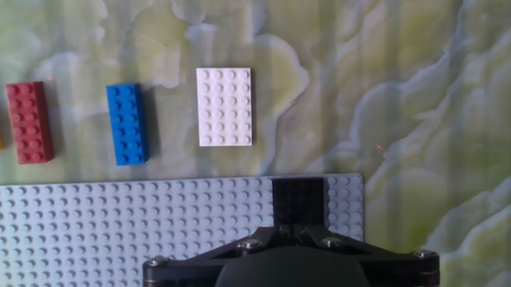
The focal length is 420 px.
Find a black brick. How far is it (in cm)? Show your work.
Position in the image: (298, 199)
Opposite edges: (273, 202), (324, 200)
Size in pixels = √((324 - 273)² + (202 - 200)²) = 51 px
Actual size ≈ 3.2 cm
Depth = focal length × actual size / size in pixels = 420 × 3.2 / 51 = 26.4 cm
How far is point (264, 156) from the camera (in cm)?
26.3
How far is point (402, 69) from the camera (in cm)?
25.8
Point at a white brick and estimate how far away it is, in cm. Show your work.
Position in the image: (224, 106)
Opposite edges: (224, 68), (224, 145)
Size in pixels = 145 - 68 = 77 px
Actual size ≈ 4.7 cm
Depth = focal length × actual size / size in pixels = 420 × 4.7 / 77 = 25.6 cm
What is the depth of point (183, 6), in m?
0.247
